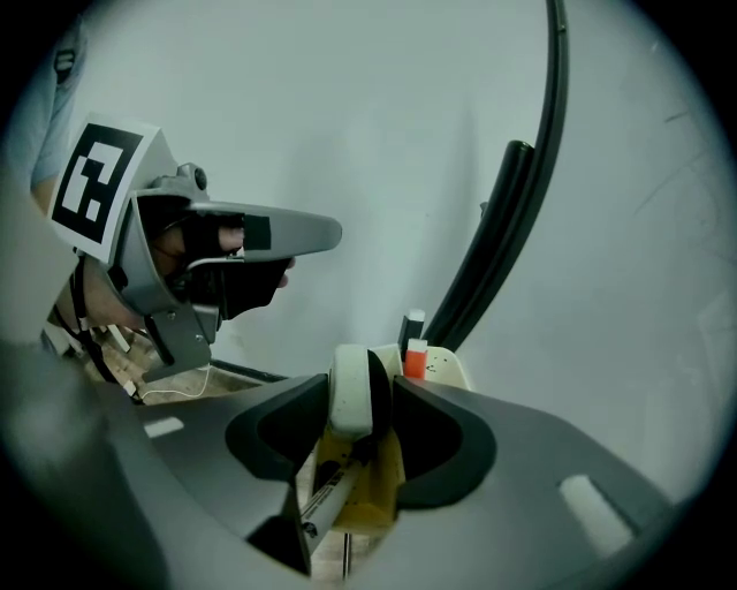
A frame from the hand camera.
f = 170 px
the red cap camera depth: 10.7 cm
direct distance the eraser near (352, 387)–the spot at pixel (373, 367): 1.8 cm
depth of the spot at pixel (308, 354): 75.1 cm
